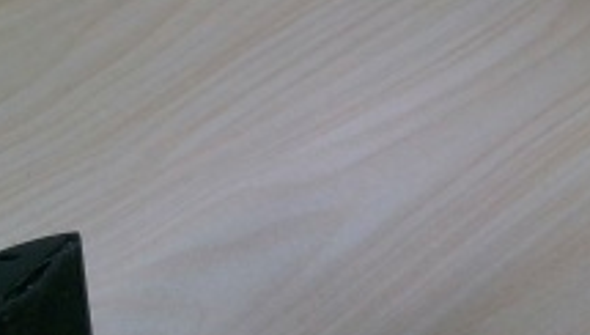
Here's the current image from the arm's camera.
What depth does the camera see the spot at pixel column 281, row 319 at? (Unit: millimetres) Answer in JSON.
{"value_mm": 196}
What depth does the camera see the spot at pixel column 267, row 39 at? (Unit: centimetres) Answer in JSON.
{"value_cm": 25.2}
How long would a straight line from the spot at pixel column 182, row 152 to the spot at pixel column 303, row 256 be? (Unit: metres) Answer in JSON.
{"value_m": 0.063}
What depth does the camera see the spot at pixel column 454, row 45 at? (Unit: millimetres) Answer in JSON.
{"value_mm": 244}
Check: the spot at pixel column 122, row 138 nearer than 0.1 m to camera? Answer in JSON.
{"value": false}
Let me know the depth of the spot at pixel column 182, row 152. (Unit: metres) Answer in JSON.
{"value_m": 0.230}
